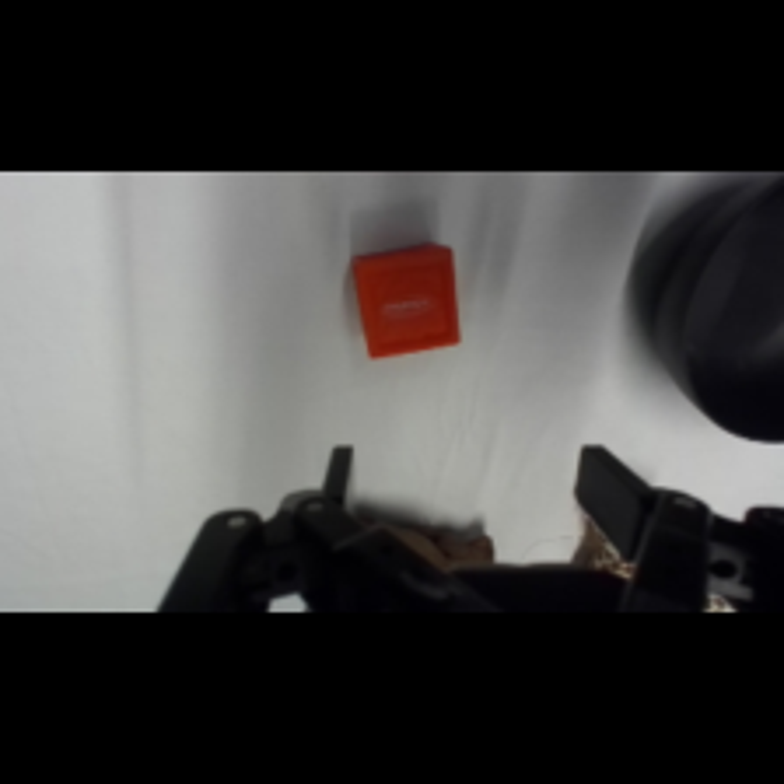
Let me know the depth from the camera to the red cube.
Its depth is about 235 millimeters.
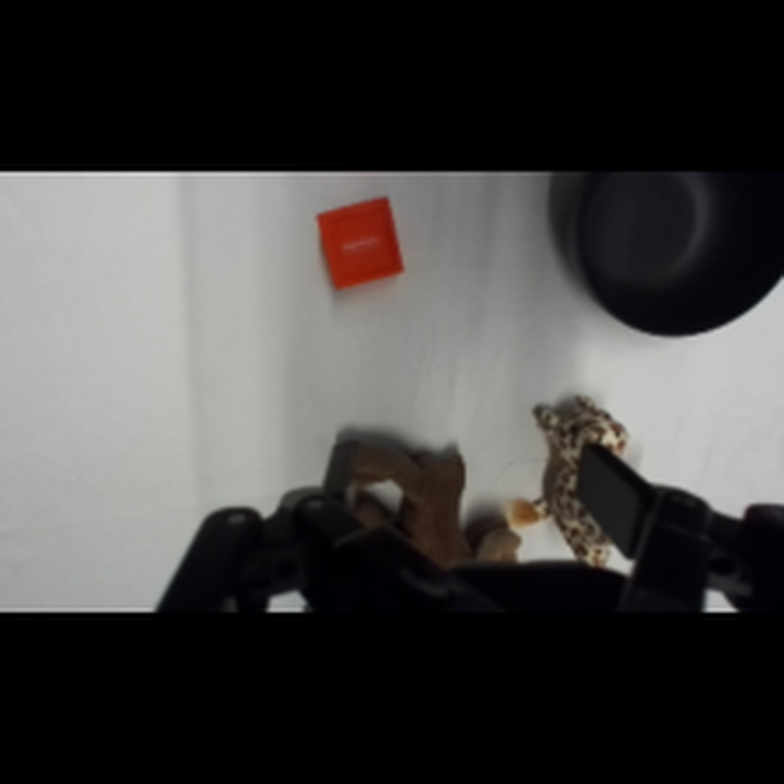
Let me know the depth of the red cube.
Its depth is about 318 millimeters.
